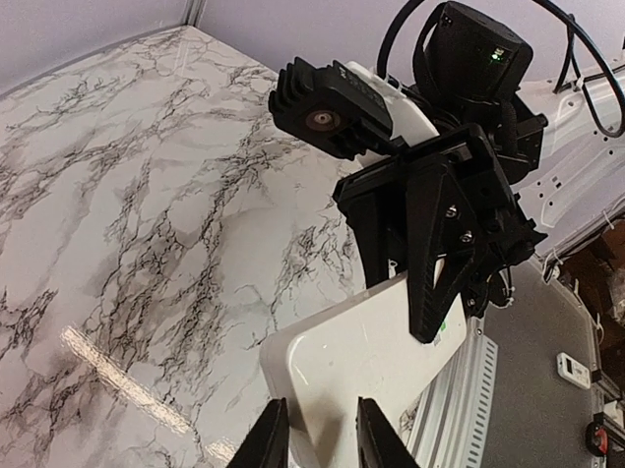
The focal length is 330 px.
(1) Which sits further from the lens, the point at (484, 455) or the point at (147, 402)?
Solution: point at (484, 455)
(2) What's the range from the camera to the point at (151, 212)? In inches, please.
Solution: 13.2
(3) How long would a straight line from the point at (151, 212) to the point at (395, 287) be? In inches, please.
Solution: 11.6
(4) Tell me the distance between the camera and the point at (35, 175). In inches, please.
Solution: 11.4
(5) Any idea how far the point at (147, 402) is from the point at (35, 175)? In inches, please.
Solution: 11.1
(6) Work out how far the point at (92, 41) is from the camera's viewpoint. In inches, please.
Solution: 17.6
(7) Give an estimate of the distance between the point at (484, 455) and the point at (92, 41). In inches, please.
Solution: 35.6
